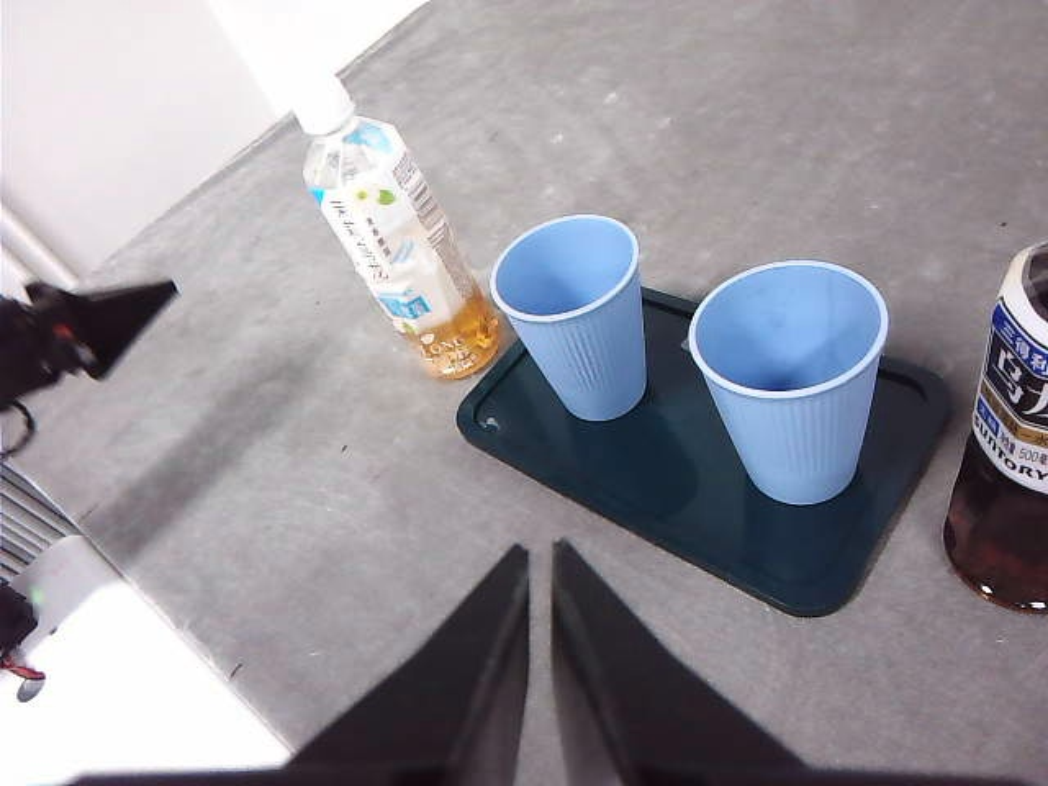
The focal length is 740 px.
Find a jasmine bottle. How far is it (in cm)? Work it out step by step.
Position in the image: (393, 230)
Opposite edges: (312, 91), (476, 371)
Apparent size = sqrt((476 - 312)^2 + (371 - 91)^2) = 324 px
Physical size: about 20.6 cm
Depth = focal length * physical size / apparent size = 740 * 20.6 / 324 = 47.0 cm
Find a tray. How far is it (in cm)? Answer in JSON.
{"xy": [721, 475], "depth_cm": 41.0}
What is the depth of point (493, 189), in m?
0.661
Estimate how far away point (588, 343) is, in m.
0.394
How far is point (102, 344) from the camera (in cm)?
44.9
